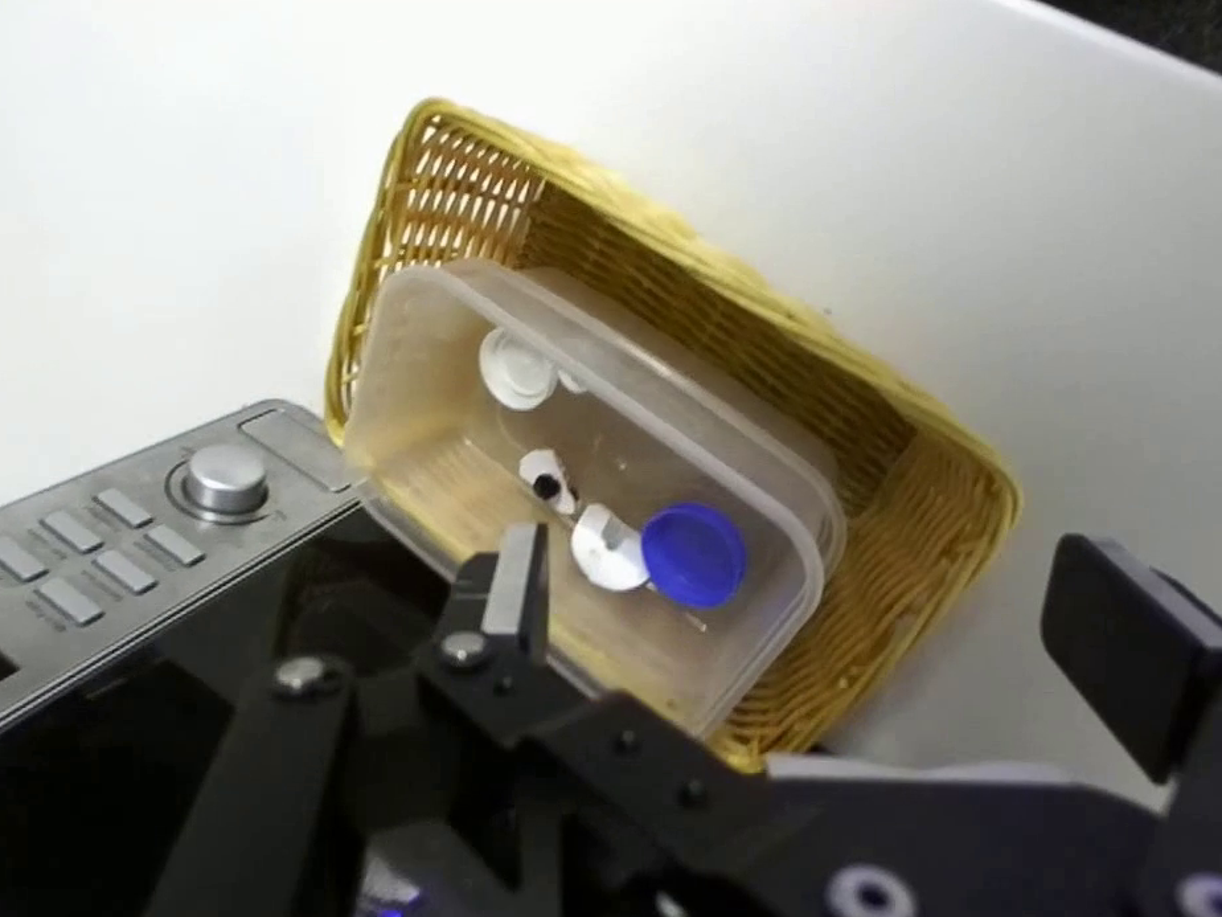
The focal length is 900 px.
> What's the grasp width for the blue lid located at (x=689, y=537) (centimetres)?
Approximately 4.0 cm
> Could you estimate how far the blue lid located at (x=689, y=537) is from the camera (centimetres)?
Approximately 33.9 cm
